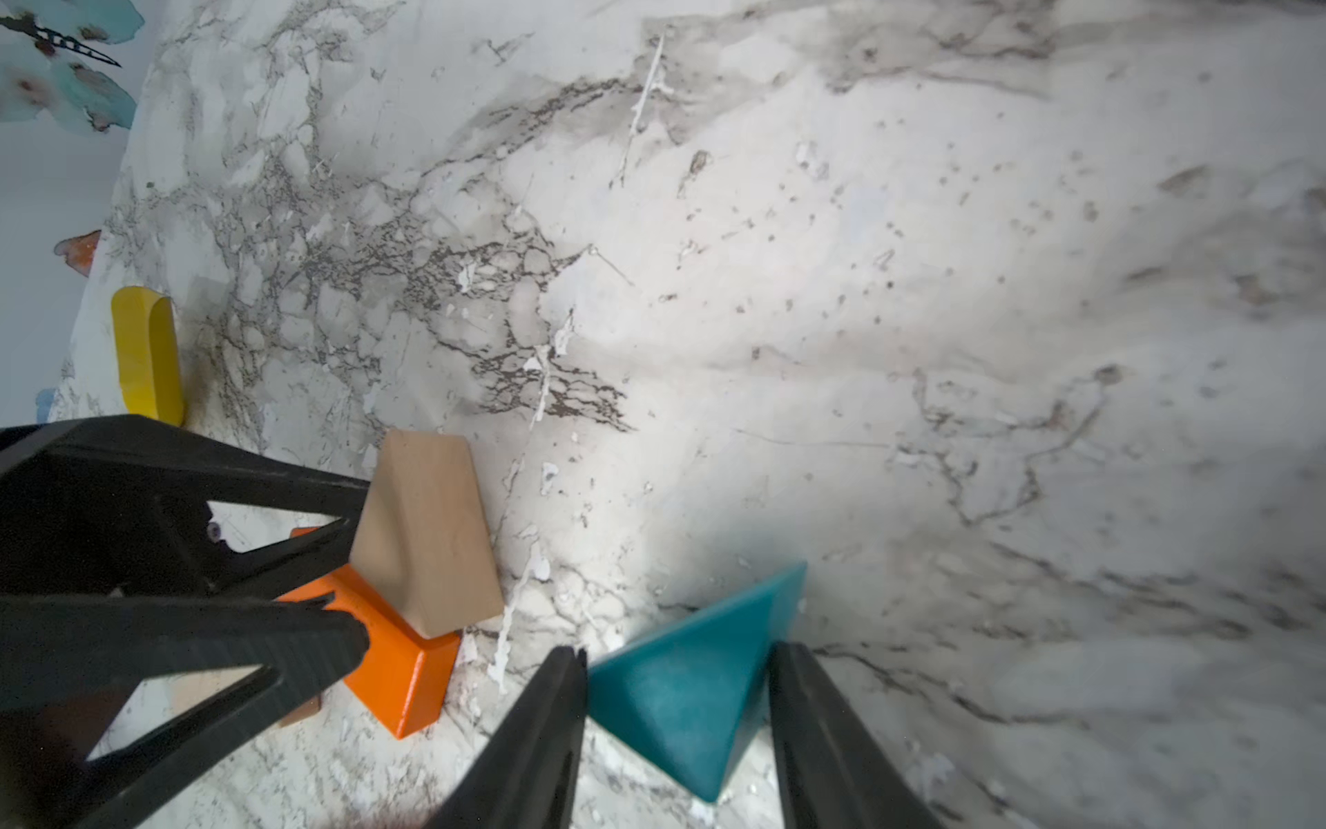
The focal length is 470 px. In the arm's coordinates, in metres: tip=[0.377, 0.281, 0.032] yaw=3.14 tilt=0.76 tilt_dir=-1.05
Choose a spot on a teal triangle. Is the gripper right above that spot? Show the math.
Teal triangle: pixel (679, 695)
Spot straight below the gripper: (665, 678)
Gap right in the image ≈ 0.006 m
Gap up in the image ≈ 0.000 m
Image right, in the arm's axes = (cos(yaw), sin(yaw)) = (cos(3.14), sin(3.14)) = (-1.000, 0.002)
Image up, in the arm's axes = (-sin(yaw), cos(yaw)) = (-0.002, -1.000)
Move = gap right × image right + gap up × image up = 0.006 × (-1.000, 0.002) + 0.000 × (-0.002, -1.000) = (-0.006, 0.000) m
Target = tip + move = (0.377, 0.281) + (-0.006, 0.000) = (0.371, 0.281) m
Length of the move = √((-0.006)² + 0.000²) = 0.006 m
Lined up (within 0.02 m)? 0.006 < 0.02, so yes
